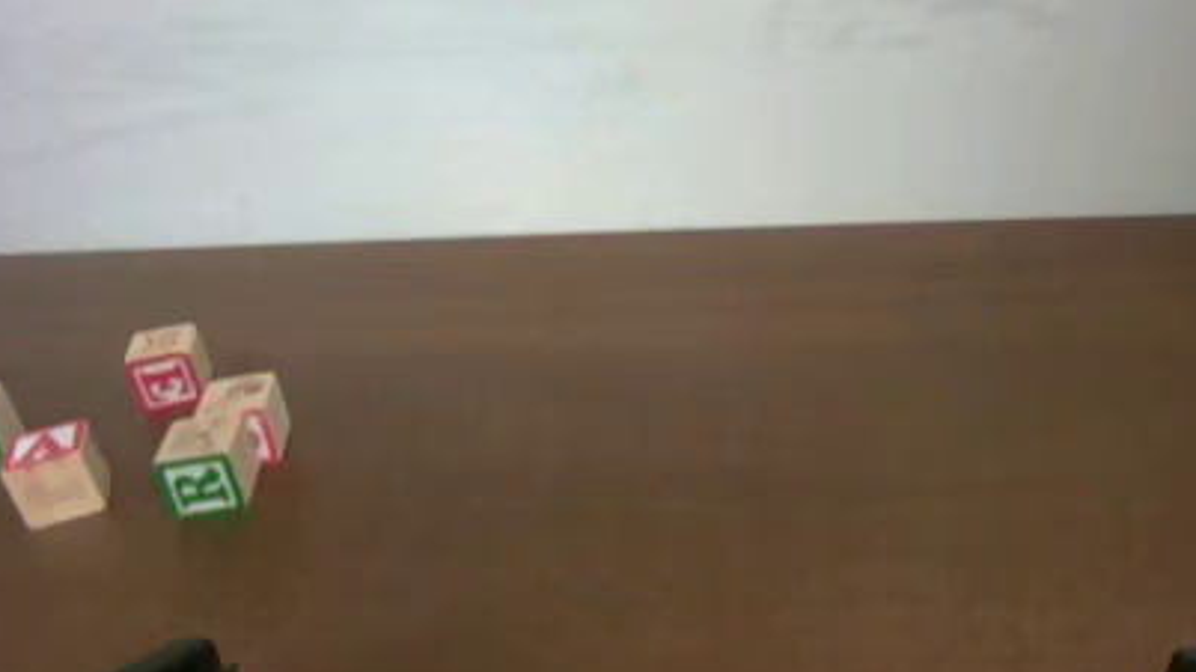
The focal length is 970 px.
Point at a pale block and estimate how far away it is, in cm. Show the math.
Location: (58, 465)
Opposite edges: (42, 428), (66, 517)
Size in pixels = √((66 − 42)² + (517 − 428)²) = 92 px
Real size ≈ 3.9 cm
Distance from the camera = focal length × real size / size in pixels = 970 × 3.9 / 92 = 41.1 cm
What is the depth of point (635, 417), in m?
0.443
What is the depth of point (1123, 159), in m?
0.592
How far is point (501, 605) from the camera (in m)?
0.343
